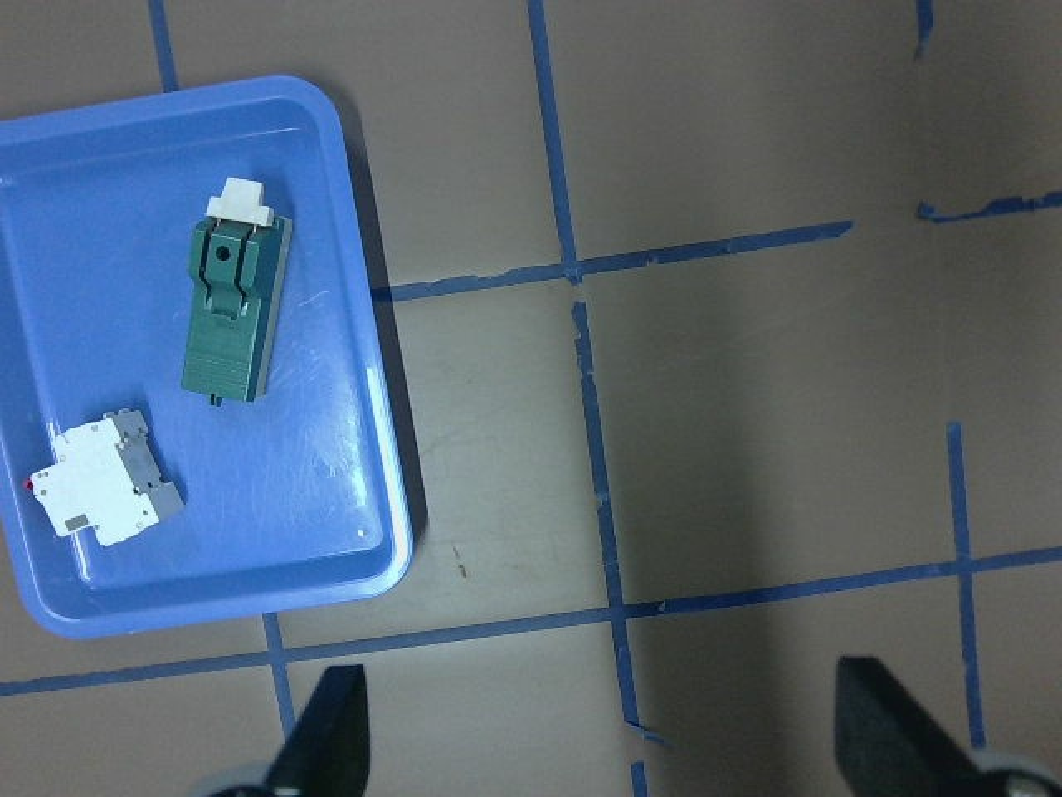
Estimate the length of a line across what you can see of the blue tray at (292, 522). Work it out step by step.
Real size ≈ 33.3 cm
Edge pixels: (136, 100), (221, 616)
Apparent size = √((221 − 136)² + (616 − 100)²) = 523 px
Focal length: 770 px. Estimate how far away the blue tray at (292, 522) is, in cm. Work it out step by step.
Distance from the camera = focal length × real size ÷ apparent size = 770 × 33.3 ÷ 523 = 49.0 cm
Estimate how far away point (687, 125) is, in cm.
49.5
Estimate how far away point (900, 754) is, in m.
0.12
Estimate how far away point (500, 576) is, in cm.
53.2
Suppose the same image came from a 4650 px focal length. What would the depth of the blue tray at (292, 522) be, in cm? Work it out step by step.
Distance from the camera = focal length × real size ÷ apparent size = 4650 × 33.3 ÷ 523 = 296.1 cm
